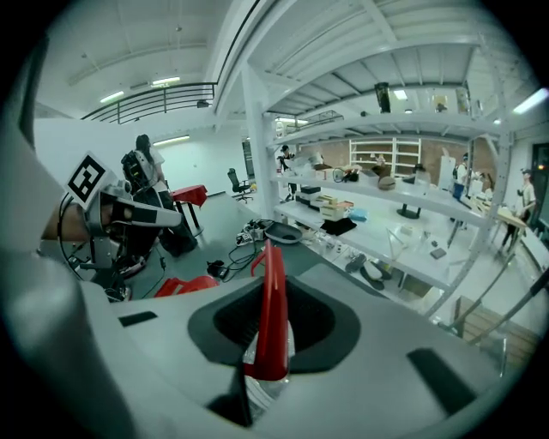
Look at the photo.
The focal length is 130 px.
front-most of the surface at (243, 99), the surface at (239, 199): the surface at (243, 99)
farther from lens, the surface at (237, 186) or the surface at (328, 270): the surface at (237, 186)
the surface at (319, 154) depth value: 1.38 metres
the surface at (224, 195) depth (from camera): 4.65 metres
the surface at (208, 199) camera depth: 4.35 metres
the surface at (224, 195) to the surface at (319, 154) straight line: 4.10 metres
